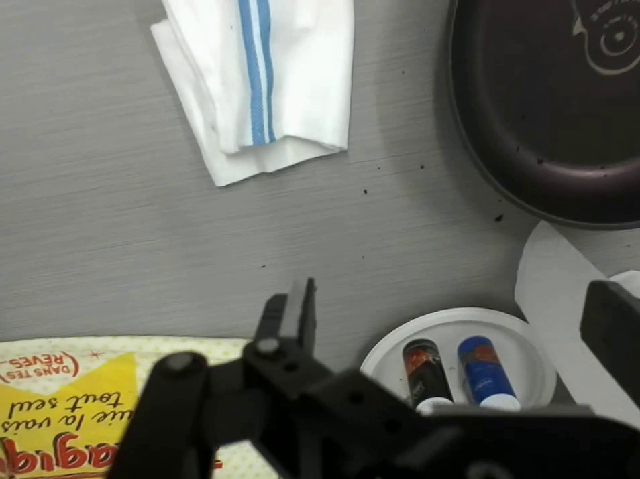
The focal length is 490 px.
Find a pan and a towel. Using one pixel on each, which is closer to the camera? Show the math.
Pan: pixel (618, 92), depth: about 41.8 cm
Towel: pixel (257, 54), depth: about 37.5 cm
Depths: 37.5 < 41.8
Closer: towel
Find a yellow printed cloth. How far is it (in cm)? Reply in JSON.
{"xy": [30, 399], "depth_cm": 56.3}
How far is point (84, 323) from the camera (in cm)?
52.8
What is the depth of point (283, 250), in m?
0.495
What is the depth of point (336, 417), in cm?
8.7
